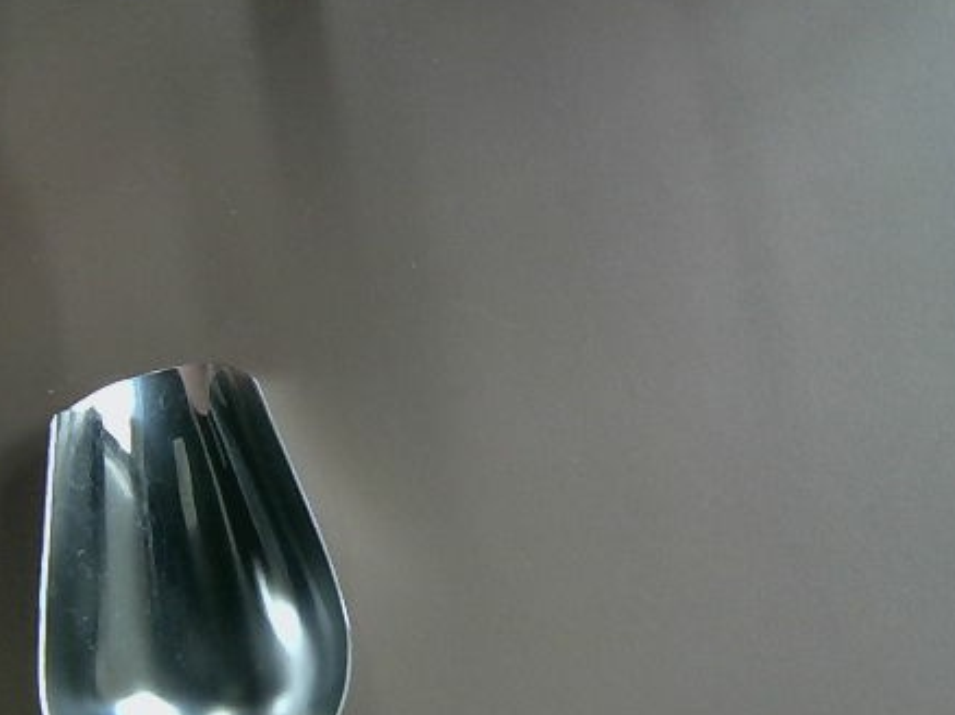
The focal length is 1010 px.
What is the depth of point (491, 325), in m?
0.35
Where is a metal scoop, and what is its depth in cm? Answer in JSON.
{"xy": [195, 620], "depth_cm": 33.3}
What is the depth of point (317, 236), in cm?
35.5
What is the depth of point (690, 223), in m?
0.35
